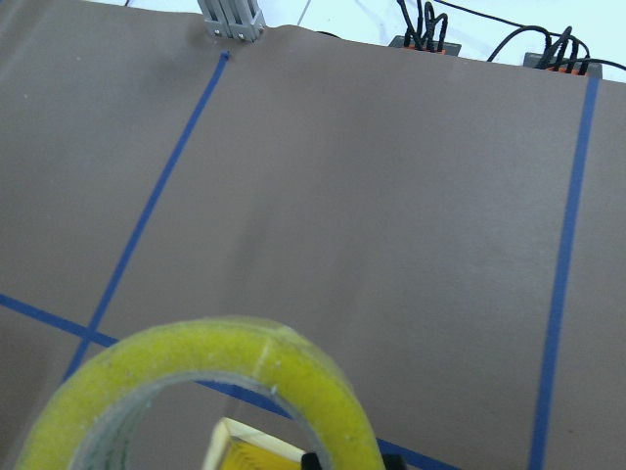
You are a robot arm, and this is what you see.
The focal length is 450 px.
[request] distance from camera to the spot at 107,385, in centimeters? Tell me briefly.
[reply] It's 12.4 centimetres away.
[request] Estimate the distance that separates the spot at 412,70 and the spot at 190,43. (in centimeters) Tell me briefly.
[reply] I'd say 28.0 centimetres.
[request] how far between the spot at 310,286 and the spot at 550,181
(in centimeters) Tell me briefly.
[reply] approx 24.4 centimetres
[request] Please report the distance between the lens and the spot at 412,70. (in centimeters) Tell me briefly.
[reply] Roughly 49.8 centimetres.
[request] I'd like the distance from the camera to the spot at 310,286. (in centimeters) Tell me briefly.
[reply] 41.6 centimetres or so.
